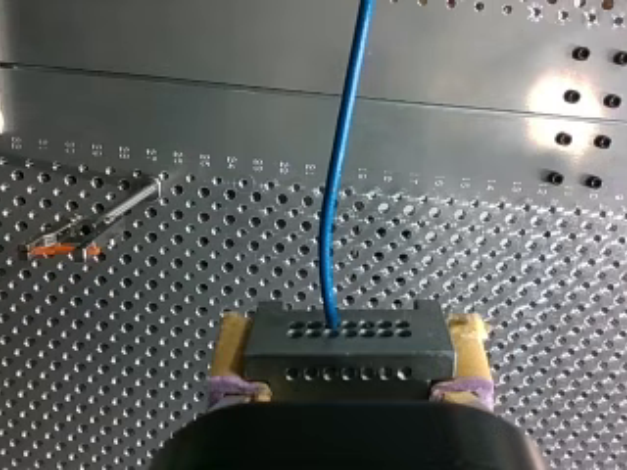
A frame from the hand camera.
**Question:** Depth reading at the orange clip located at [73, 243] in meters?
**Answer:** 0.326

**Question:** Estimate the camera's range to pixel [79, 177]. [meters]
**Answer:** 0.465

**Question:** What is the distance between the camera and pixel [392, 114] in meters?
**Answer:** 0.441

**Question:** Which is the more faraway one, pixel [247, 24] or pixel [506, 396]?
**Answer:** pixel [506, 396]

